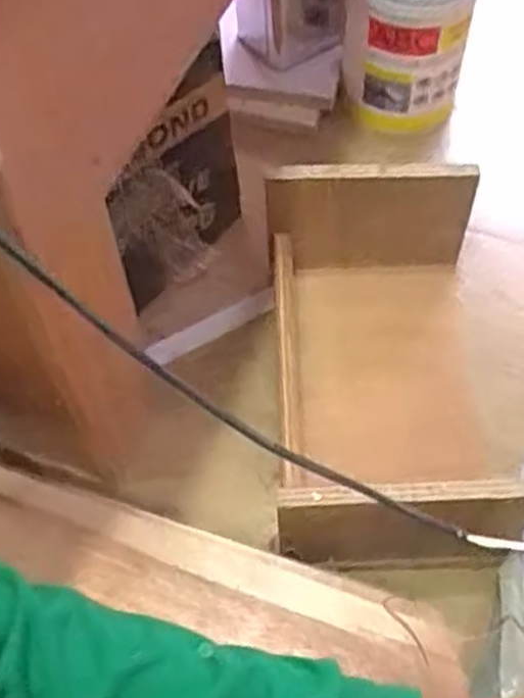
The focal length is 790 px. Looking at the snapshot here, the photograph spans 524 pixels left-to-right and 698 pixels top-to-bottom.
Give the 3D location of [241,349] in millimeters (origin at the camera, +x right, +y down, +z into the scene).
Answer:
(-24, 2, 986)

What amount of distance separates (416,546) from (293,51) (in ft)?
2.688

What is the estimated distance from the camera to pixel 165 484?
2.917ft

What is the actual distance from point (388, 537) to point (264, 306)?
39.5 centimetres

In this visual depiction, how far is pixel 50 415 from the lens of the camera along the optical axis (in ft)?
2.590

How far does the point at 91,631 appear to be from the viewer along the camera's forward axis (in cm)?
33.0

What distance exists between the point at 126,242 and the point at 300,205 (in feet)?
0.716

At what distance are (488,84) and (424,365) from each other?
1.672 ft

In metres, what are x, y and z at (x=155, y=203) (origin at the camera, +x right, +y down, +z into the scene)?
(-0.123, -0.168, 0.960)

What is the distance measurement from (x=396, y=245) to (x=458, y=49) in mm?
321

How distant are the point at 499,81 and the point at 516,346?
1.640ft

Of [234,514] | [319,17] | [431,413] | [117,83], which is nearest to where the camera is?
[117,83]

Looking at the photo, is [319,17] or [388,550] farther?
[319,17]

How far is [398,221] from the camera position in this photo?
3.136ft

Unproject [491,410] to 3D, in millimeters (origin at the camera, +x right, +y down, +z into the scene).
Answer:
(280, 75, 950)

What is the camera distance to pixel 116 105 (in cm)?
55.4

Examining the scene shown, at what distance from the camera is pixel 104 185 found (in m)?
0.596

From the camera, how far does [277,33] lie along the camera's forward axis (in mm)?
1214

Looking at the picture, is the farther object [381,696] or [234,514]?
[234,514]

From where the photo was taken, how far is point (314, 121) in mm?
1237

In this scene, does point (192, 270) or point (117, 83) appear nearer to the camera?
point (117, 83)

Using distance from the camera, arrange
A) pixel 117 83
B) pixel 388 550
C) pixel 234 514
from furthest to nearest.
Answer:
pixel 234 514, pixel 388 550, pixel 117 83

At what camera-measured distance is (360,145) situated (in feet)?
4.036
